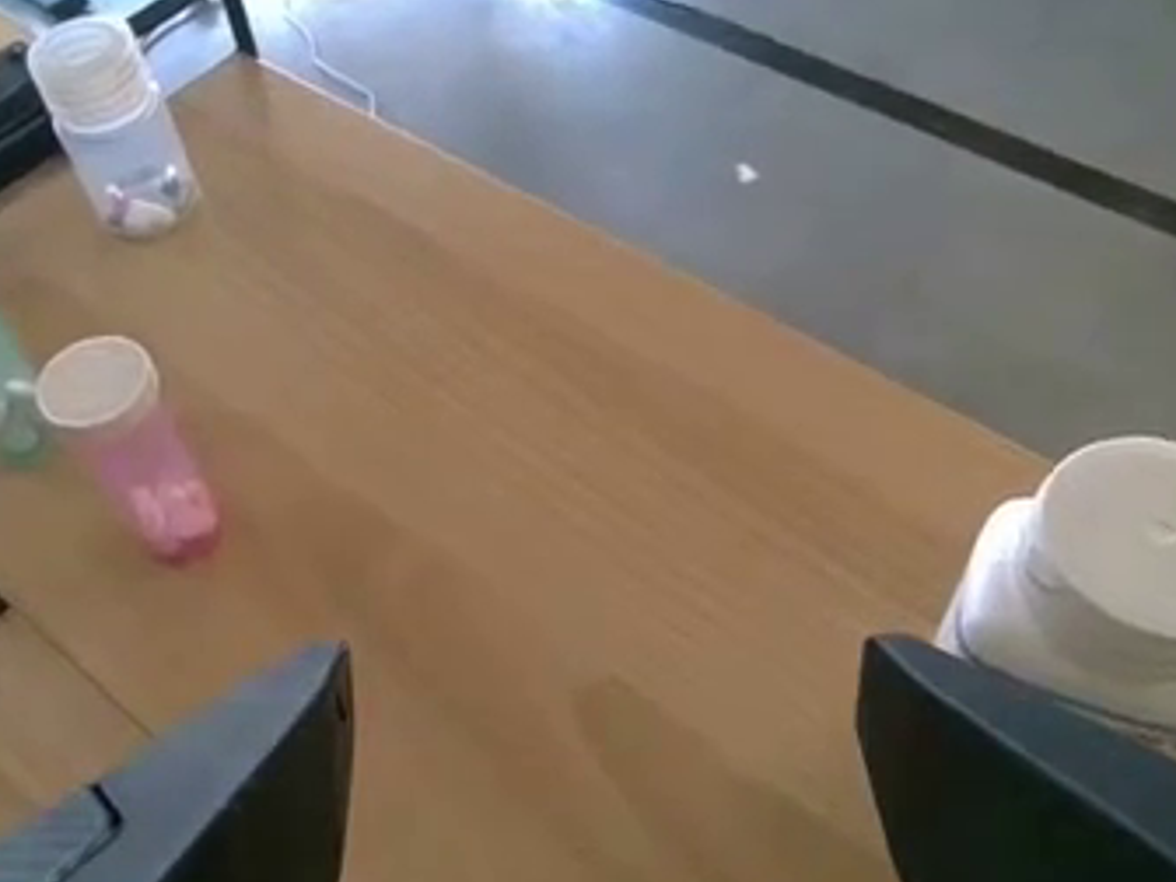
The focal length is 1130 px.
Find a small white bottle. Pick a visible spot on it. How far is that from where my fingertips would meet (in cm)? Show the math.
Where the fingertips would meet: pixel (625, 679), depth ≈ 10.9 cm
Small white bottle: pixel (85, 54), depth ≈ 32.4 cm
Forward = object depth - fingertip depth = 32.4 - 10.9 = 21.5 cm
Right of the fingertips ≈ -13.4 cm
Down from the fingertips ≈ -14.3 cm
Total distance = √(forward² + right² + down²) = √(21.5² + (-13.4)² + (-14.3)²) = 29.1 cm
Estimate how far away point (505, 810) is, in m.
0.25
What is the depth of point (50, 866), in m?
0.06
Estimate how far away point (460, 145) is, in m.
1.85
